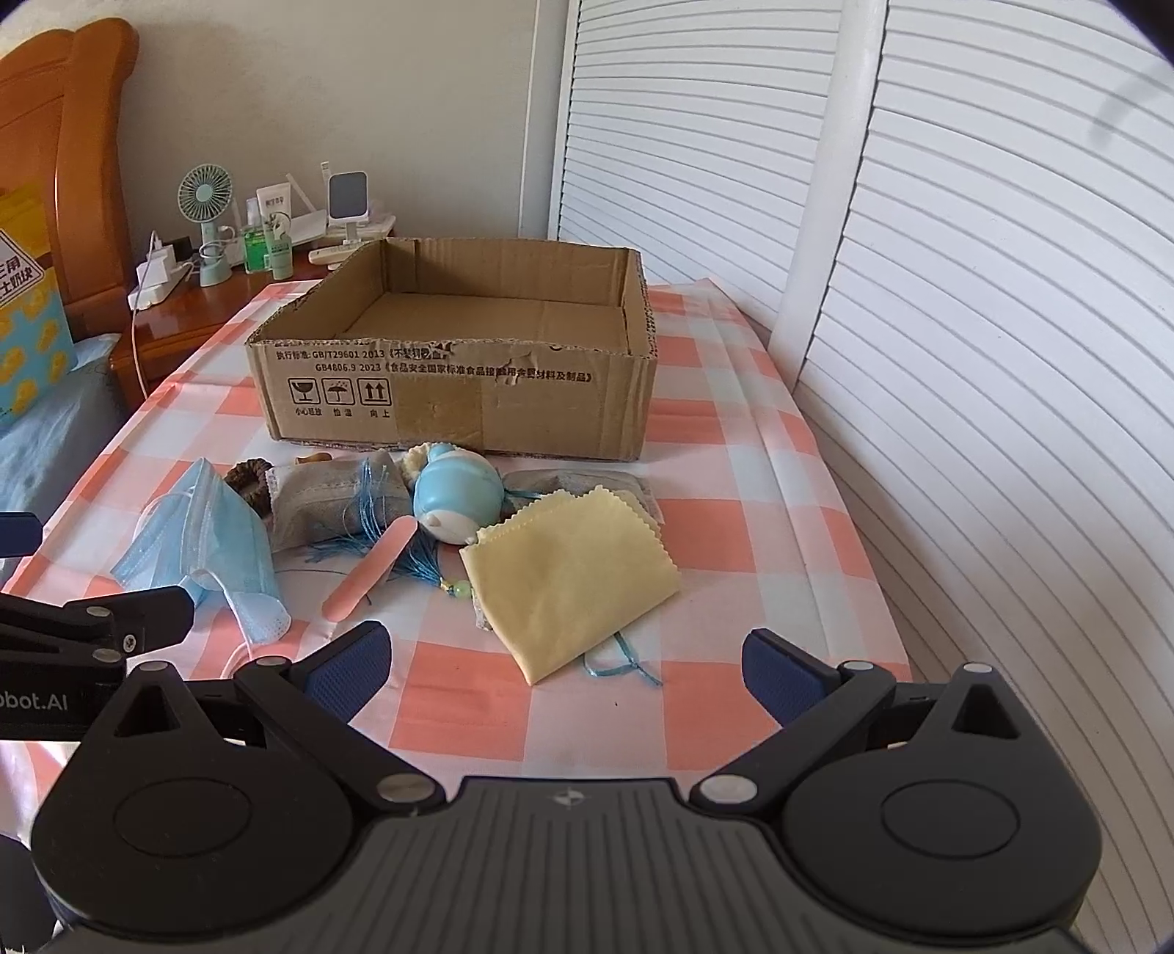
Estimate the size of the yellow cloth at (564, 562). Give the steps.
Physical span ≈ 7.0 cm
Opposite edges: (529, 506), (610, 636)
Apparent span = √((610 - 529)² + (636 - 506)²) = 153 px
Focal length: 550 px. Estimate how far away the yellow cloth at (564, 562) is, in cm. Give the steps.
Distance from the camera = focal length · physical span / apparent span = 550 · 7.0 / 153 = 25.2 cm
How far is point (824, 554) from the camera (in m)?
0.287
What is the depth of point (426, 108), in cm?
81.6
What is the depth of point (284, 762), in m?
0.061
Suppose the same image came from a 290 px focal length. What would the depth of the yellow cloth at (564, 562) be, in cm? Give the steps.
Distance from the camera = focal length · physical span / apparent span = 290 · 7.0 / 153 = 13.3 cm
